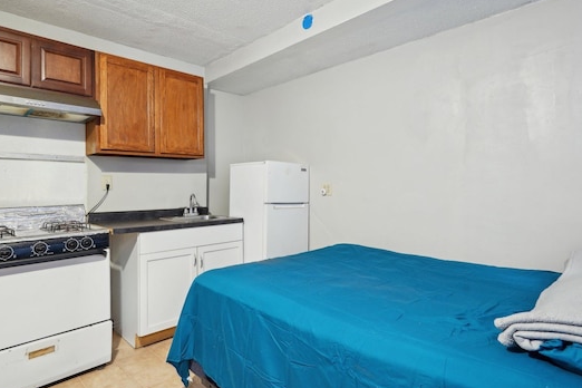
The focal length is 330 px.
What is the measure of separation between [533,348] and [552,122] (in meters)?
1.66

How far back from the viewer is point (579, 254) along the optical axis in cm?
157

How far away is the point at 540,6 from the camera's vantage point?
2.05 meters

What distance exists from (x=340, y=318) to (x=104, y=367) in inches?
77.8

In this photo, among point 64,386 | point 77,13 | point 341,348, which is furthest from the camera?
point 77,13

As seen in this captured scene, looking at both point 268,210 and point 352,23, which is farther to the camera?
point 268,210

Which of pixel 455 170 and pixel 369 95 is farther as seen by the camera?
pixel 369 95

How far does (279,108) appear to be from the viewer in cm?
375

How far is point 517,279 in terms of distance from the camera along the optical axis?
1830 mm

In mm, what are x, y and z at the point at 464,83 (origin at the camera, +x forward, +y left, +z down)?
(2373, -1224, -783)

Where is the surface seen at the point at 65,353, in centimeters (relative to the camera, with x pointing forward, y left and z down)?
(213, 144, 102)

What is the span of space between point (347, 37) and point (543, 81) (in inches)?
52.4

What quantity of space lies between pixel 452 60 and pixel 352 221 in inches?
59.0

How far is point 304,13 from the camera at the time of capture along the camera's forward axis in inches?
99.2

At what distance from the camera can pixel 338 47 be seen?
2764 millimetres

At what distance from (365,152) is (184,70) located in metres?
2.08

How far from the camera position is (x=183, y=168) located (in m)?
3.56

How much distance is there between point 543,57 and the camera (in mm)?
2037

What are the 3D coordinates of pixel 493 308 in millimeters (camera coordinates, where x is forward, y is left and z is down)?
(1384, -833, 471)

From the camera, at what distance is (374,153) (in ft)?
9.54

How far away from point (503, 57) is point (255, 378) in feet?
7.87

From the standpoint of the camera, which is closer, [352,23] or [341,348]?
[341,348]

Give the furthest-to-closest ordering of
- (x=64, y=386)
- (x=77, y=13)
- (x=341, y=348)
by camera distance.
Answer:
(x=77, y=13)
(x=64, y=386)
(x=341, y=348)
